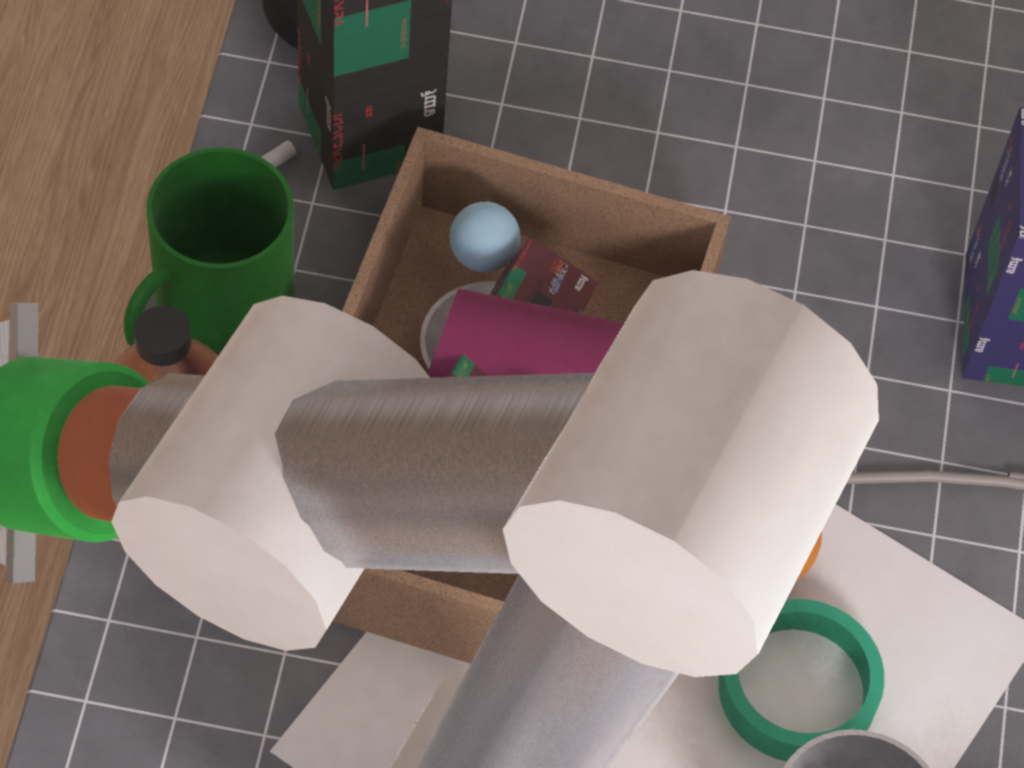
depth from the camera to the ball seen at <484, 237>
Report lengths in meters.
1.62
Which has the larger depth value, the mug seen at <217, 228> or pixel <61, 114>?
pixel <61, 114>
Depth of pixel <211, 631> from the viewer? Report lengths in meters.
1.56
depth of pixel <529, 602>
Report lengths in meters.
1.11
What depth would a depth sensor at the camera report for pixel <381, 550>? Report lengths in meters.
1.09
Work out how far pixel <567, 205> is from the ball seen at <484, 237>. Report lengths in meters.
0.07
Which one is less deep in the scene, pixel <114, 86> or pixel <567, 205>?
pixel <567, 205>
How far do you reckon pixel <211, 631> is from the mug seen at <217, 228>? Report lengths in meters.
0.26
